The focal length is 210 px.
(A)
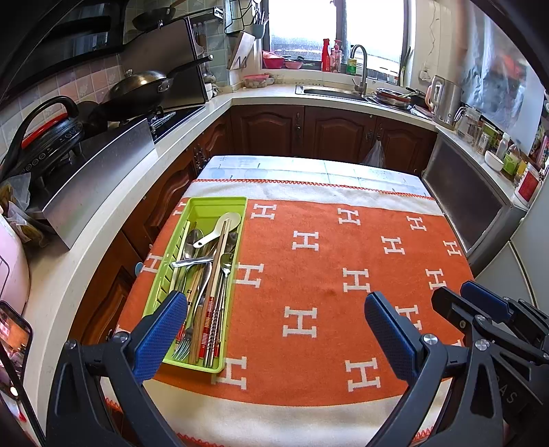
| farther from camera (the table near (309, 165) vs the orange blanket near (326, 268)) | table |
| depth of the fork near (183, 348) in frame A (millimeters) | 238 |
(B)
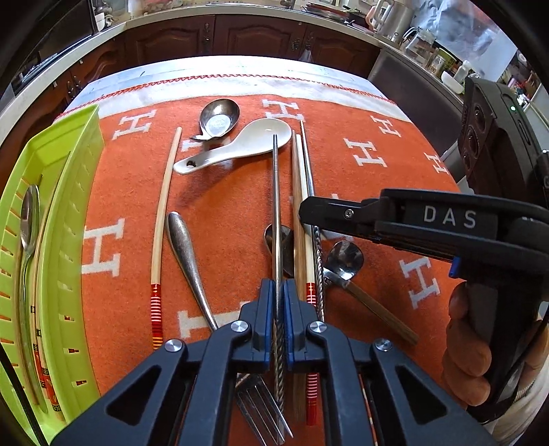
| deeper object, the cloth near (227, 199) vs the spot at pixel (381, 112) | spot at pixel (381, 112) |
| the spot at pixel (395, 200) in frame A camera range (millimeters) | 457 |
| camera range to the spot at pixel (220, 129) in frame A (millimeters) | 814 |
